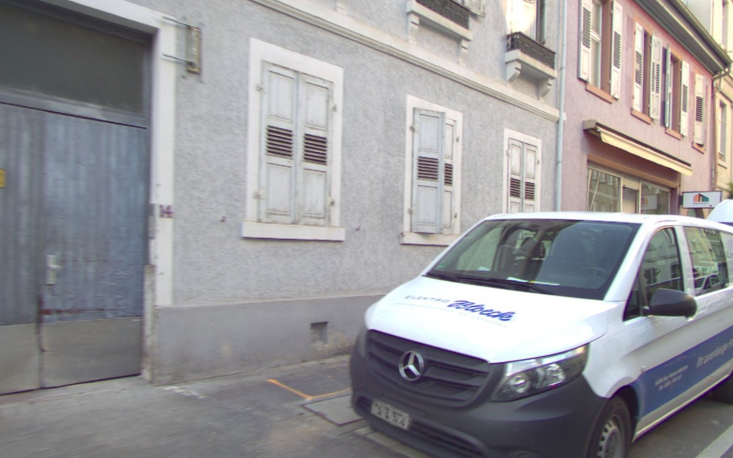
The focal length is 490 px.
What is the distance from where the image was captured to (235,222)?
17.3 feet

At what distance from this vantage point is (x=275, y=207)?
5.65 metres

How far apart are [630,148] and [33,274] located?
1311 centimetres

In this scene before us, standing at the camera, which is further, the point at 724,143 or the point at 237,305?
the point at 724,143

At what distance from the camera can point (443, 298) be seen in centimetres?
356

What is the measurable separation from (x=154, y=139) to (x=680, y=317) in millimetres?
4770

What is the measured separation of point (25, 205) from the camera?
4084 millimetres

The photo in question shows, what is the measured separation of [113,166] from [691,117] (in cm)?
1774

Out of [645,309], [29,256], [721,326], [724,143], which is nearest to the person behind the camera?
[645,309]

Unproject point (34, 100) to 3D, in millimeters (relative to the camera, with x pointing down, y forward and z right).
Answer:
(-1090, 4171, -2917)

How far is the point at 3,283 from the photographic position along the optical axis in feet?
12.9

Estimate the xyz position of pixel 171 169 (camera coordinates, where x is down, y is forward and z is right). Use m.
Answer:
(-0.57, 4.81, -1.95)

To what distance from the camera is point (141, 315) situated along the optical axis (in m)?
4.74

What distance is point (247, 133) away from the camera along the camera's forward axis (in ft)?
17.7

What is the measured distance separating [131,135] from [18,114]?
0.94 metres

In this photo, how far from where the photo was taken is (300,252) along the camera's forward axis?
5.88 meters

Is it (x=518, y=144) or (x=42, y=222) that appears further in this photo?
(x=518, y=144)

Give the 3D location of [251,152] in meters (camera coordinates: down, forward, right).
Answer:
(-0.82, 5.47, -1.29)

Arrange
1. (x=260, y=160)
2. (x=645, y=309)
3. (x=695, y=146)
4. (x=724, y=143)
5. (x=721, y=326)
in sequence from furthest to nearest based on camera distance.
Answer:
(x=724, y=143) → (x=695, y=146) → (x=260, y=160) → (x=721, y=326) → (x=645, y=309)

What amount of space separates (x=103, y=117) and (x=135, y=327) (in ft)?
6.50

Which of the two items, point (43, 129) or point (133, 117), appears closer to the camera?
point (43, 129)

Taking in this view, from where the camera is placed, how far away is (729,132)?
20446mm

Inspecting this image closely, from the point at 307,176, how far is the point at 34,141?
2.84m
